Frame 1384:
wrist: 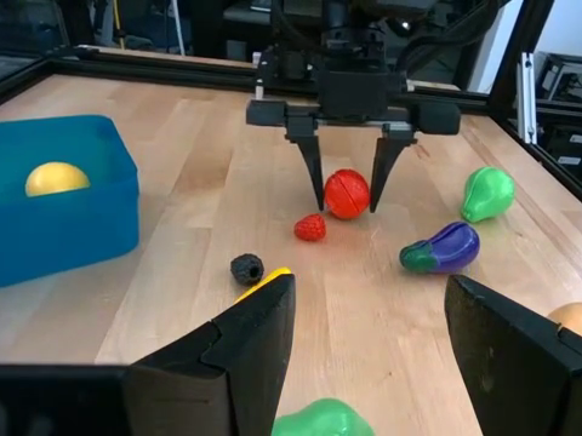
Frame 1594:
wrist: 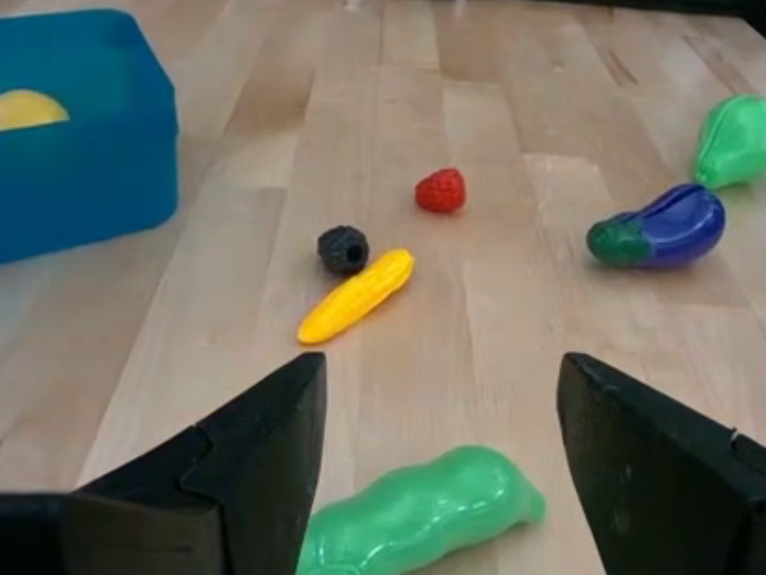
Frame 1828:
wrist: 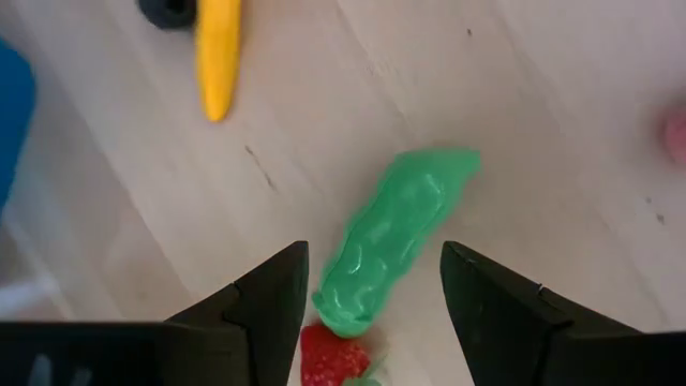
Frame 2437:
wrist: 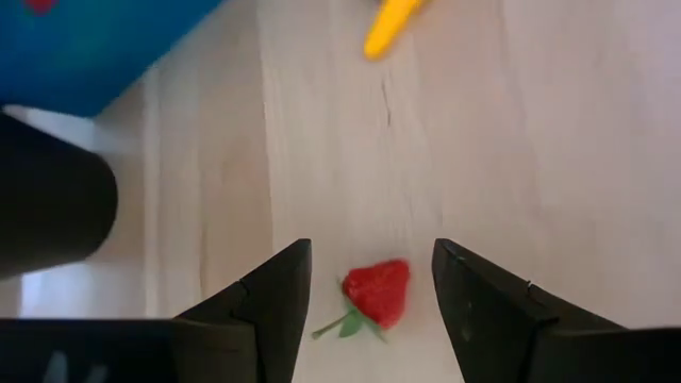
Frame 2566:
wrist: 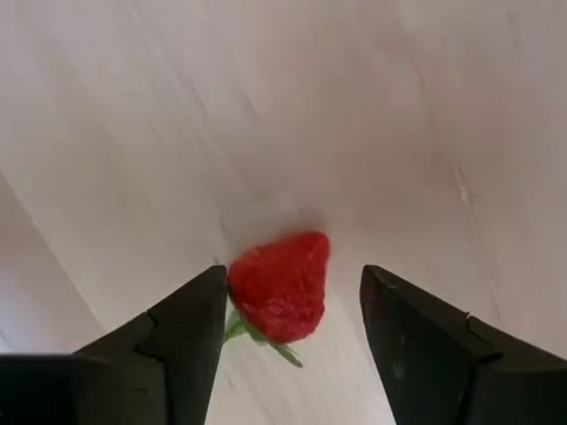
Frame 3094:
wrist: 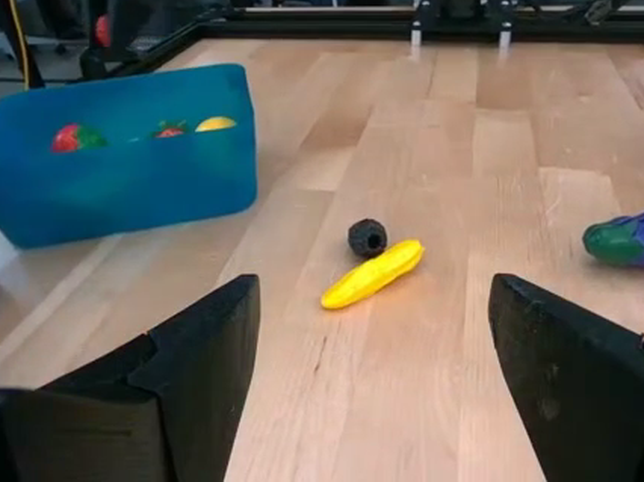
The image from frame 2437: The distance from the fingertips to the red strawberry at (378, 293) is 0.07 m.
